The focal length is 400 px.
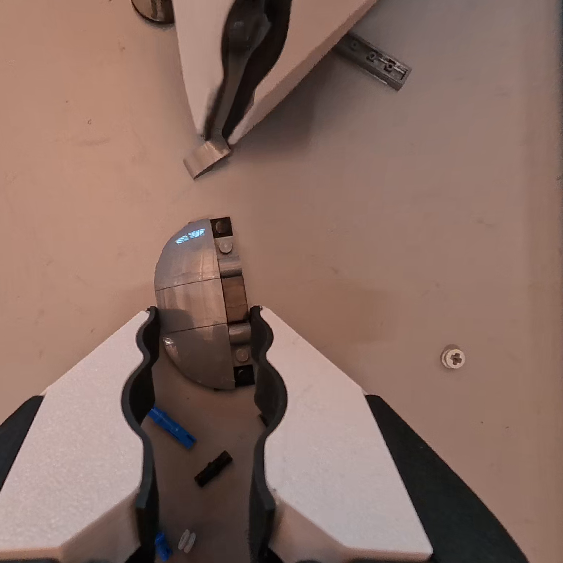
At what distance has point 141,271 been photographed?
0.493 ft

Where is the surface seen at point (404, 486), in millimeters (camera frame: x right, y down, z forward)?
(21, 37, 72)

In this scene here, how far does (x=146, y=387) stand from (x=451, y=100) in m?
0.166

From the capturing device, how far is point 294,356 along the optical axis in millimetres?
107

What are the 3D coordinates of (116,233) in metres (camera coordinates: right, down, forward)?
(-0.064, -0.017, 0.151)

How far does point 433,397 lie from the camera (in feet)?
0.552

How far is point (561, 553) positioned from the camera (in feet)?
0.554

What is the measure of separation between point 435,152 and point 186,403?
13.9 cm

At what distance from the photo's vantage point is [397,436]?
0.084 meters

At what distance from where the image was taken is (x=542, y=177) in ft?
0.638

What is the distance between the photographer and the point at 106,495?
6.0 centimetres

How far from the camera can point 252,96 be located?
0.464ft

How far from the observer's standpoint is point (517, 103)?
197 mm

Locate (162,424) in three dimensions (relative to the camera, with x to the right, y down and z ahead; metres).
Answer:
(-0.045, 0.053, 0.137)

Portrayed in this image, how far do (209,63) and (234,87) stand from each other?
3.8cm
